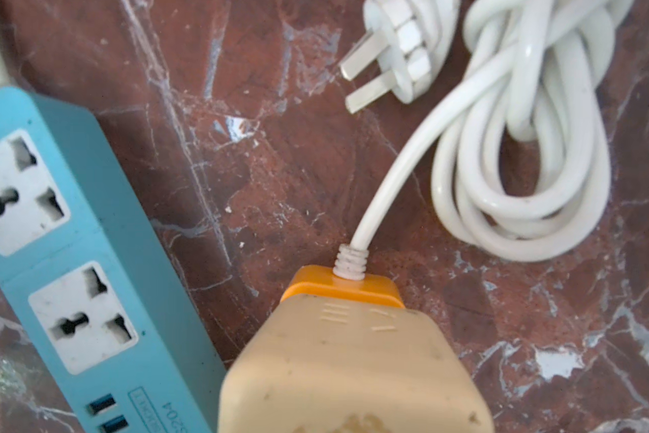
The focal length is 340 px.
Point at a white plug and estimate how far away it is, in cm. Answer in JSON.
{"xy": [412, 10], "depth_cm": 10.7}
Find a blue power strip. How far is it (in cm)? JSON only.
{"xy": [26, 169], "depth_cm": 12.5}
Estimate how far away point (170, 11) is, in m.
0.142
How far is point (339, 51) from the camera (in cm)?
14.1
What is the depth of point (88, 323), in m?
0.134
